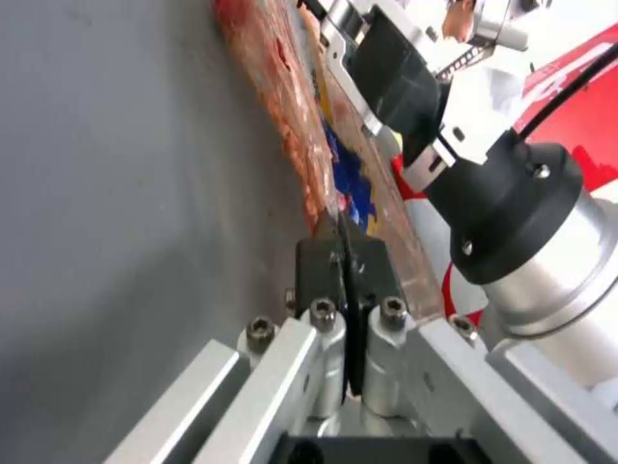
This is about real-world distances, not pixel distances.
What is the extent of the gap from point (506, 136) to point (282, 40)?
11.4 centimetres

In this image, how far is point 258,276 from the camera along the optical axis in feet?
0.469

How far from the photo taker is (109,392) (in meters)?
0.080

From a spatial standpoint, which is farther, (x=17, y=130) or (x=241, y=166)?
(x=241, y=166)

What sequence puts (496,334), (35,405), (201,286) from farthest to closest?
(496,334) → (201,286) → (35,405)

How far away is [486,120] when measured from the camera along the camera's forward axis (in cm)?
13.9

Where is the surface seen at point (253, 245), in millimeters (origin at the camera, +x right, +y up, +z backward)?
(-27, -5, -147)

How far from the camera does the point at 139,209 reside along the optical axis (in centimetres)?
10.4

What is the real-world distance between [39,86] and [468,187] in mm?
170

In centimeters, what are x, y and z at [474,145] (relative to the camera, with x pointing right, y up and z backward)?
(7.5, 2.9, -14.1)

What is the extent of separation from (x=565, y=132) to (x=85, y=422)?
0.395 metres

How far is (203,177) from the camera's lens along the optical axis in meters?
0.134

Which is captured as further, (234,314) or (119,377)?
(234,314)

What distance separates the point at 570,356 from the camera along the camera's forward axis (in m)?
0.153

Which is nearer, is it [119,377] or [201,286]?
[119,377]

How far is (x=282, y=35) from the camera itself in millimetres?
153

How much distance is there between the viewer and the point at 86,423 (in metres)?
0.075

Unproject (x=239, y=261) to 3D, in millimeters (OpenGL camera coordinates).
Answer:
(-31, -10, -136)

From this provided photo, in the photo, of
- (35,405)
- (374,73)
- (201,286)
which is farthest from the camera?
(374,73)

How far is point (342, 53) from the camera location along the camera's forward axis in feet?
0.493

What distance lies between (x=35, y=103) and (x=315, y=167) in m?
0.101

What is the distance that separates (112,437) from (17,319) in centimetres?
3.1

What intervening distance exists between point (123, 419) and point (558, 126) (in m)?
0.389
